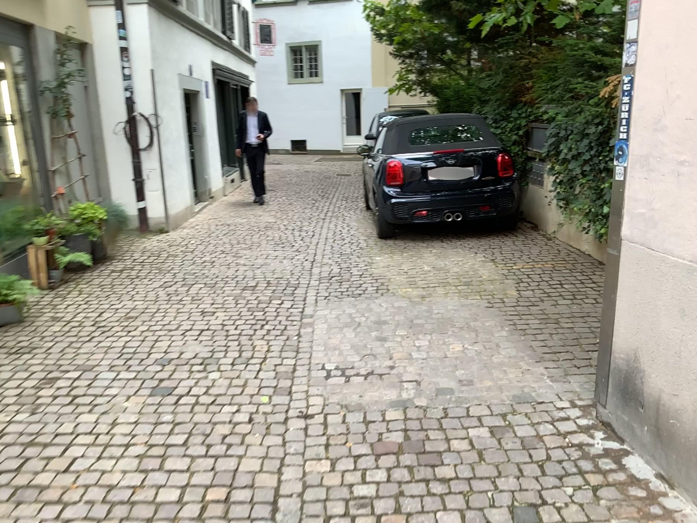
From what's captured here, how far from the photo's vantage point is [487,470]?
2.47 metres

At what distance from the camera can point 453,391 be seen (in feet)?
10.4

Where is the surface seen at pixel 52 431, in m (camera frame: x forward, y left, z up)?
(2.83, 1.42, -0.81)

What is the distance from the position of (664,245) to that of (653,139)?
1.36 ft

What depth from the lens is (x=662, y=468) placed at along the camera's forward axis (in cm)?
236

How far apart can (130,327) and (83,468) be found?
71.0 inches

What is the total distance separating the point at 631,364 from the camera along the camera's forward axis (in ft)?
8.35

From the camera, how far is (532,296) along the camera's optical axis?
4674 mm

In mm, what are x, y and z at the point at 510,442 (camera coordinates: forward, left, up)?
(2666, -719, -805)

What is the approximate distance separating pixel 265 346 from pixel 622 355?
84.7 inches

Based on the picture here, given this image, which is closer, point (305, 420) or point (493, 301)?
point (305, 420)

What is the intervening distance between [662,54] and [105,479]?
2.75 metres

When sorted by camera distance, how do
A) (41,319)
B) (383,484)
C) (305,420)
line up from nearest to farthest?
(383,484)
(305,420)
(41,319)

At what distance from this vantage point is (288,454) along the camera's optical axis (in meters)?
2.66

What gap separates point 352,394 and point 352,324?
1.07 m

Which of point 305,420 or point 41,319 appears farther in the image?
point 41,319

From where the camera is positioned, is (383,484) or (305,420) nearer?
(383,484)

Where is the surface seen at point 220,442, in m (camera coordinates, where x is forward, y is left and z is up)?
(2.76, 0.59, -0.84)

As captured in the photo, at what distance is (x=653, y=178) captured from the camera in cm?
232

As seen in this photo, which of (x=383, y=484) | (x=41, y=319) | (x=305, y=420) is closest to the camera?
(x=383, y=484)

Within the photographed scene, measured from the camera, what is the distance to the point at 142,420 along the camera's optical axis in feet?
9.72

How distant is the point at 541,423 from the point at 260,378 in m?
1.54

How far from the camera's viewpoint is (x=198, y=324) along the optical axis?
169 inches
